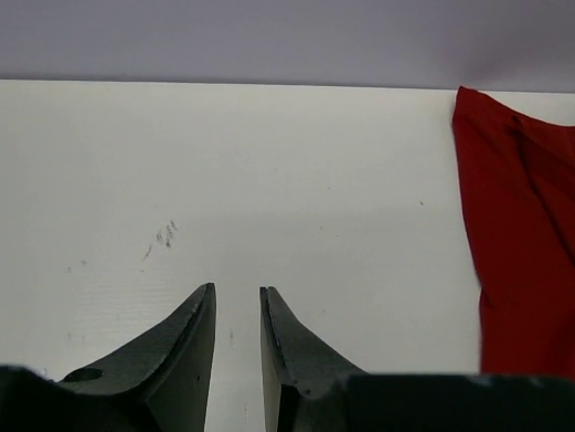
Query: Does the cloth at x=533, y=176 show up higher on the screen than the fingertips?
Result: Yes
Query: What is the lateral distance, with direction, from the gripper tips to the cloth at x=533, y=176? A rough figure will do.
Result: Right by 282mm
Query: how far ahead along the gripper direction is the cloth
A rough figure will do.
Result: 245mm
